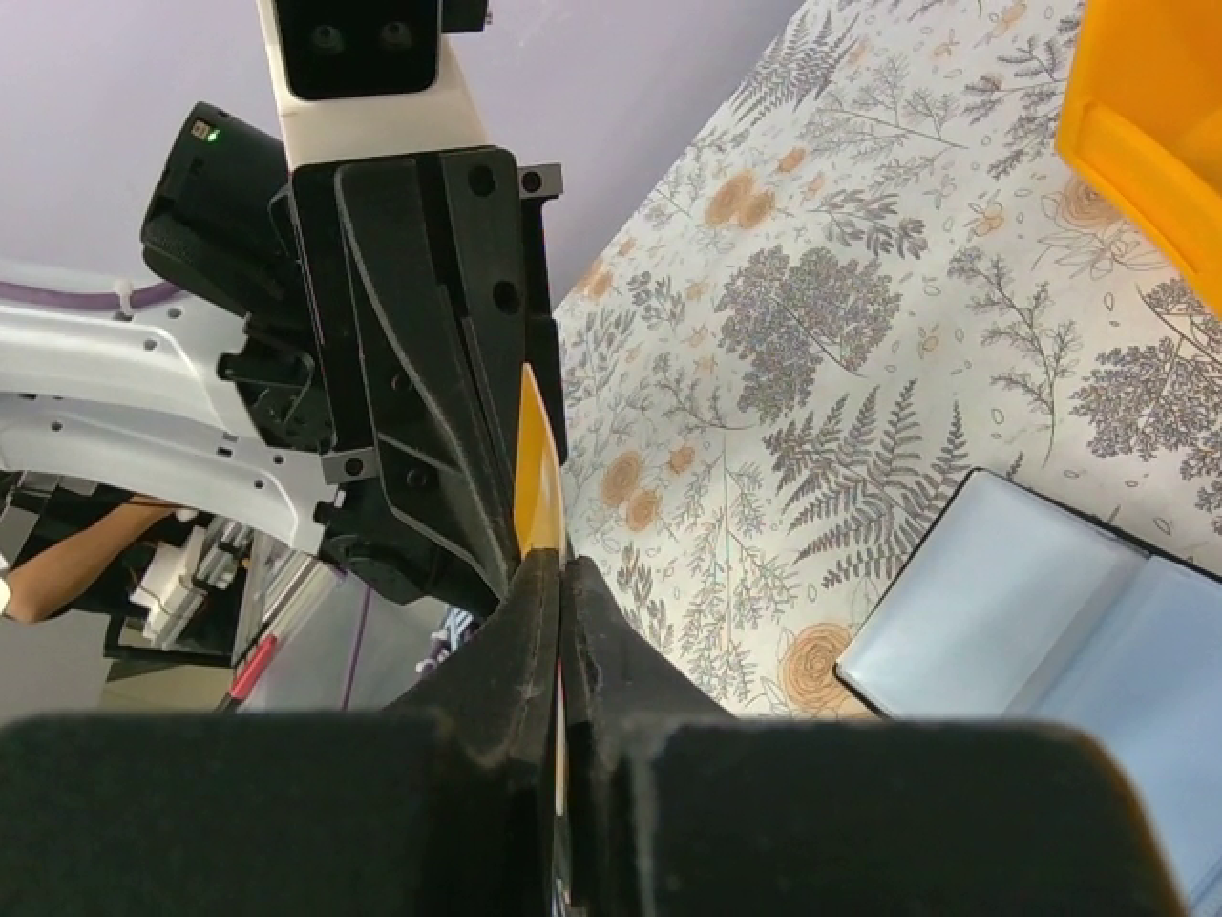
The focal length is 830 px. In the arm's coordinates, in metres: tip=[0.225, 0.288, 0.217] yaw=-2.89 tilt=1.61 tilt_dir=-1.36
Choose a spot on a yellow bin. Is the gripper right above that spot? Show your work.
Yellow bin: pixel (1211, 134)
Spot straight below the gripper: (1103, 836)
Gap right in the picture ≈ 0.144 m
Gap up in the picture ≈ 0.226 m
Picture right, in the arm's axes = (cos(yaw), sin(yaw)) = (cos(-2.89), sin(-2.89)) = (-0.969, -0.249)
Picture up, in the arm's axes = (-sin(yaw), cos(yaw)) = (0.249, -0.969)
Move = gap right × picture right + gap up × picture up = 0.144 × (-0.969, -0.249) + 0.226 × (0.249, -0.969) = (-0.083, -0.255) m
Goal = tip + move = (0.225, 0.288) + (-0.083, -0.255) = (0.142, 0.033) m
Length of the move = √((-0.083)² + (-0.255)²) = 0.268 m
Lined up (within 0.02 m)? 0.268 ≥ 0.02, so no
